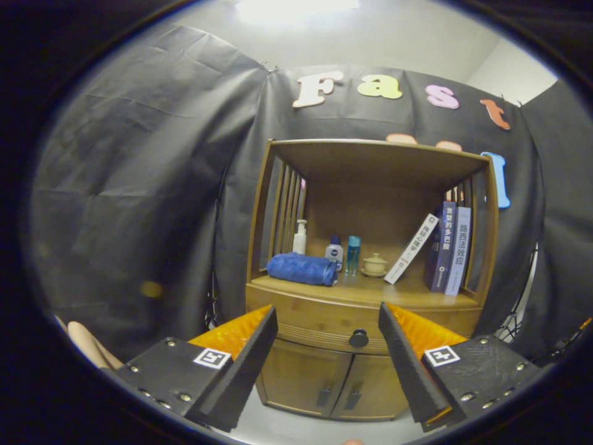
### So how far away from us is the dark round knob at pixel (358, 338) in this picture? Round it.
I'd say 31 cm.

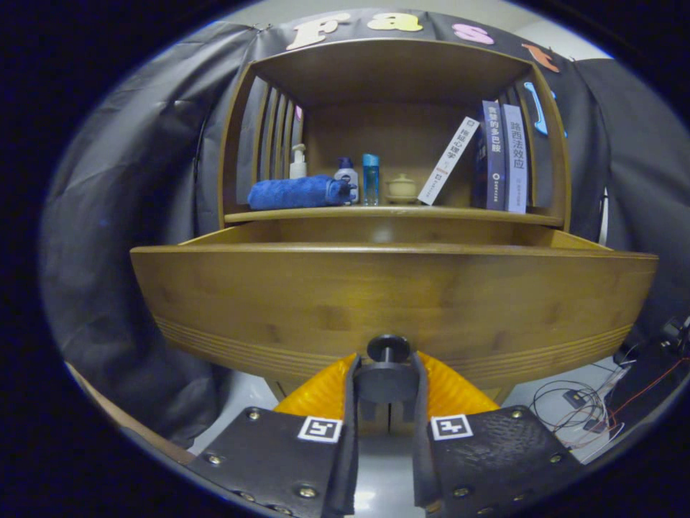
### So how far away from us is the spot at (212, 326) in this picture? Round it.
I'd say 18 cm.

